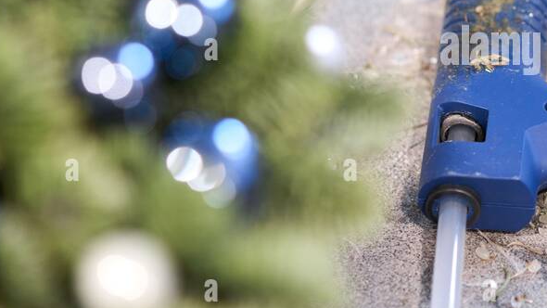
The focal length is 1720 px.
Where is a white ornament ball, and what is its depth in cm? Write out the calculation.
Position in the image: (124, 277)
Opposite edges: (75, 288), (175, 269)
Apparent span = √((175 − 75)² + (288 − 269)²) = 102 px
Physical span ≈ 3.2 cm
Depth = focal length × physical span ÷ apparent span = 1720 × 3.2 ÷ 102 = 54.0 cm
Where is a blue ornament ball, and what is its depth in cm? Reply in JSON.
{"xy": [184, 16], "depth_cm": 58.5}
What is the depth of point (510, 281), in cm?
75.0
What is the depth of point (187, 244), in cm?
55.8
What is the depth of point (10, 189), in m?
0.552
